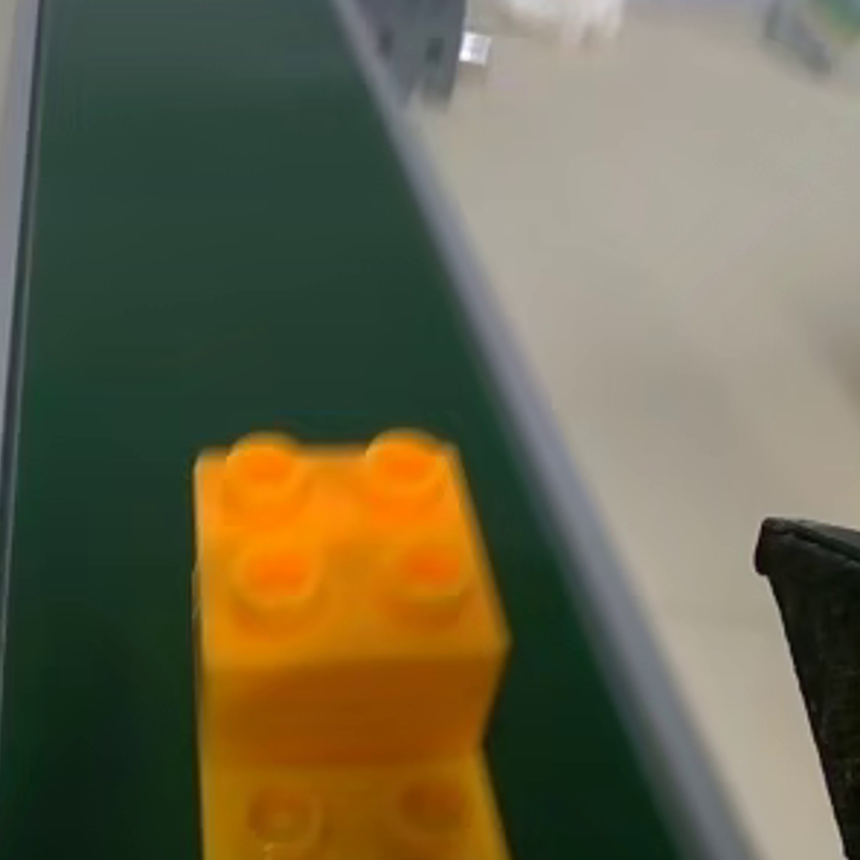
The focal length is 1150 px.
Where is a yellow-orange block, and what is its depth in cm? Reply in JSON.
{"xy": [361, 748], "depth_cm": 11.5}
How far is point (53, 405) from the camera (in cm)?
17.7
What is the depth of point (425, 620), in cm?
10.9
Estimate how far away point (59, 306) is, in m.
0.198
